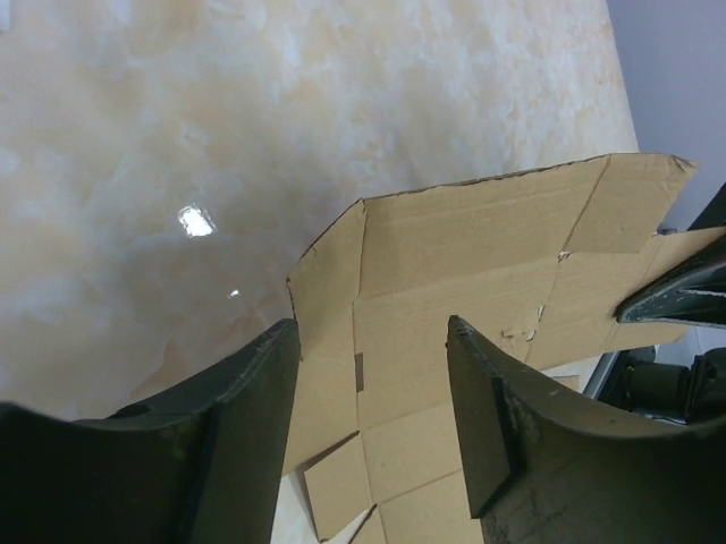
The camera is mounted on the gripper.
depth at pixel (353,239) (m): 0.16
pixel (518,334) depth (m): 0.25
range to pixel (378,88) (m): 0.28
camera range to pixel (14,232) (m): 0.16
